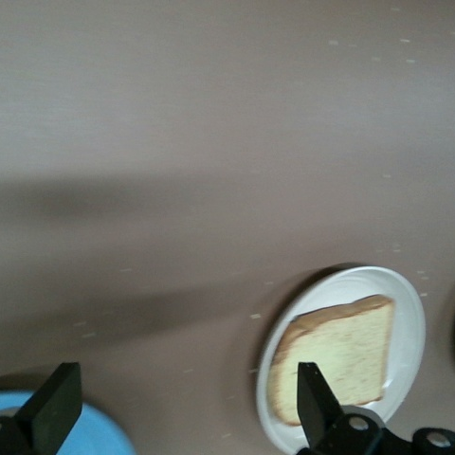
Measured against the claw, the bread slice at <344, 338> lies right.
Measured along the approach axis, the fingertips are short of the bread slice at <344, 338> by 17.9cm.
